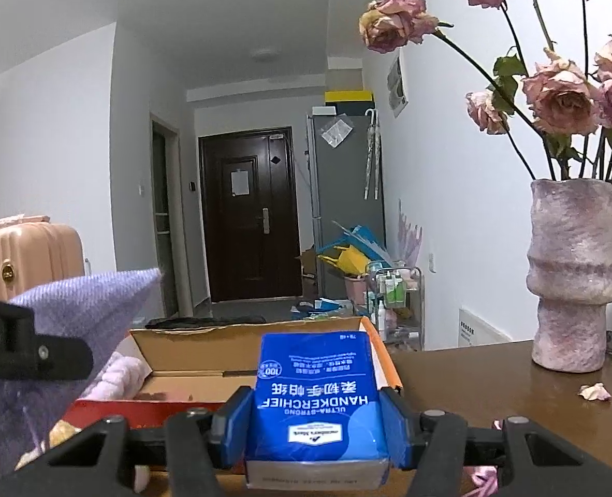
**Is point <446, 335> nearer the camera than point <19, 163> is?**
Yes

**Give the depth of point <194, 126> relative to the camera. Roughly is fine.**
4.7 meters

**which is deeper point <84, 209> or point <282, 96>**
Point <282, 96>

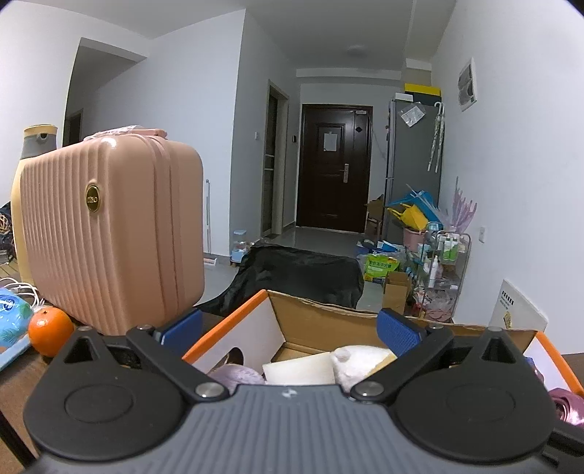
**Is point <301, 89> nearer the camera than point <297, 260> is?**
No

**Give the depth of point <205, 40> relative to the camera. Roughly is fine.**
2.2 meters

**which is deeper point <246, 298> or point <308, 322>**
Point <246, 298>

